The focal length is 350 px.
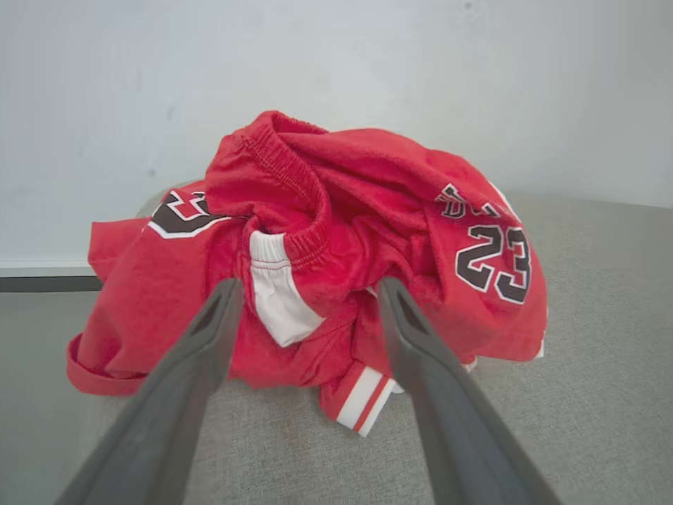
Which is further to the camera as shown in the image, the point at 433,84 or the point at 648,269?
the point at 433,84

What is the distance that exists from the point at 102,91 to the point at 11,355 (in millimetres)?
413

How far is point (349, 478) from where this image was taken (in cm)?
15.1

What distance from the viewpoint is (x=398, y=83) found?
0.476 meters

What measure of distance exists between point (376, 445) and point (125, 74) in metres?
0.491

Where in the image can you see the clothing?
[322, 266]

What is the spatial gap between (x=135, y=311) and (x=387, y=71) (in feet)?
1.450

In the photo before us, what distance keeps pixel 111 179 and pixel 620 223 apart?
67.8cm

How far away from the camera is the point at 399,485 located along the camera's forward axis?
0.152 m

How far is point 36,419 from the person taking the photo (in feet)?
1.336

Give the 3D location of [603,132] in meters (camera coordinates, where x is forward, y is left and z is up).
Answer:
(0.560, -0.429, 0.193)

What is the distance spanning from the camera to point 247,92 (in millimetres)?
450

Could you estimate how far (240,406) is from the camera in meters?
0.171

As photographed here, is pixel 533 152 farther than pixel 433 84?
Yes

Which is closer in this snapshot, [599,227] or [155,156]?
[599,227]

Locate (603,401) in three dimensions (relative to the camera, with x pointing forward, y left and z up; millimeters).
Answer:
(205, -167, -93)

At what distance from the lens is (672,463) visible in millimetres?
182

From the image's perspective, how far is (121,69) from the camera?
1.349ft
